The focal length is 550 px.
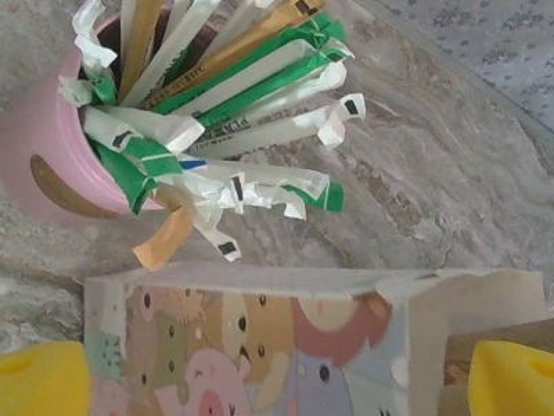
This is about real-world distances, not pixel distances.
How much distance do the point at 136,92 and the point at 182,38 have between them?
5.1 cm

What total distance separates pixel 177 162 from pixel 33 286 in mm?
225

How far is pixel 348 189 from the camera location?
0.58m

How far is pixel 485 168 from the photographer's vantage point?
2.494ft

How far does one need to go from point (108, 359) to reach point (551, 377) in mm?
321

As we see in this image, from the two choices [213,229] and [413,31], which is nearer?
[213,229]

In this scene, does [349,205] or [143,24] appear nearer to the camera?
[143,24]

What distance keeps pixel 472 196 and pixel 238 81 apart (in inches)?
20.90

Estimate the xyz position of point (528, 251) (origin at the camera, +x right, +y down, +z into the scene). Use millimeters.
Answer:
(371, 64, 810)

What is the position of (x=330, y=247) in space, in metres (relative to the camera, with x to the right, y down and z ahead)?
(0.053, 0.039, 0.554)

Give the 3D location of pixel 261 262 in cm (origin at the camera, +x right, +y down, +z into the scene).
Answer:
(-1.5, 4.9, 49.6)

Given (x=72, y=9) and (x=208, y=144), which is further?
(x=72, y=9)

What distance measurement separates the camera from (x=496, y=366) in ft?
0.28

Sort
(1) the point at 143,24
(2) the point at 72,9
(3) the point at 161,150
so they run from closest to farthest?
(3) the point at 161,150 < (1) the point at 143,24 < (2) the point at 72,9

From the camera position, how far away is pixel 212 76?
29.2 centimetres

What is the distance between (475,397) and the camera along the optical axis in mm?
95

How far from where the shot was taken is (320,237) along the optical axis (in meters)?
0.55

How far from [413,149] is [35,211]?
448 millimetres

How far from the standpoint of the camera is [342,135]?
27.1 cm

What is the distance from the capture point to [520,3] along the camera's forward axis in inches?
25.11

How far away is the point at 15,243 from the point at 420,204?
45.3cm

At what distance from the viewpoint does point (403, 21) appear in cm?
68.3

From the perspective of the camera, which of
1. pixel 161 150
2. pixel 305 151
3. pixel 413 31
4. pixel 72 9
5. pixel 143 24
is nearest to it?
pixel 161 150
